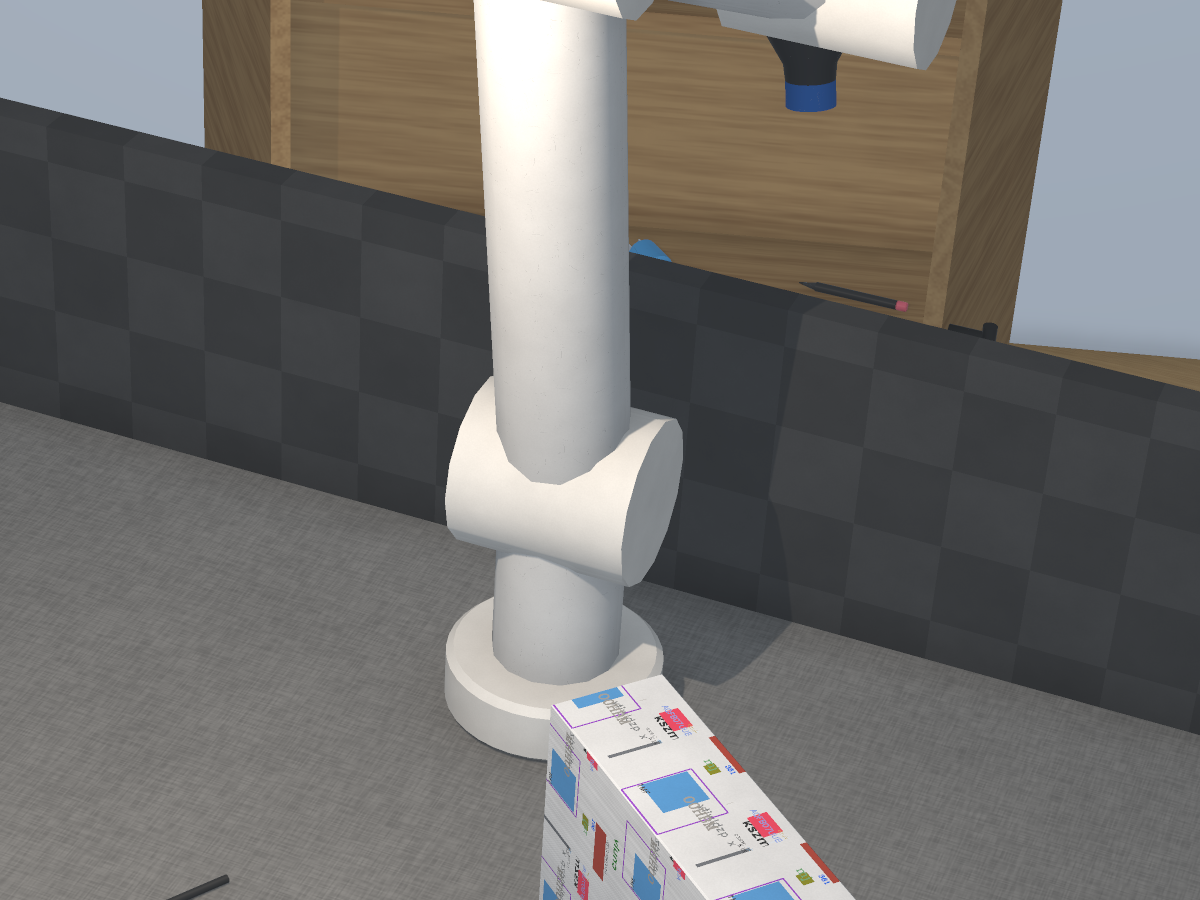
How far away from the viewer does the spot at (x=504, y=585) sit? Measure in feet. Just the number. 5.1
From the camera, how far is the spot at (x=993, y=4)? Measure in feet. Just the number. 6.6
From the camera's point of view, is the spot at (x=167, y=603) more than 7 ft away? nope
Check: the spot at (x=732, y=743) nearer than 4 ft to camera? nope
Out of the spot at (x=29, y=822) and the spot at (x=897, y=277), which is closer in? spot at (x=29, y=822)
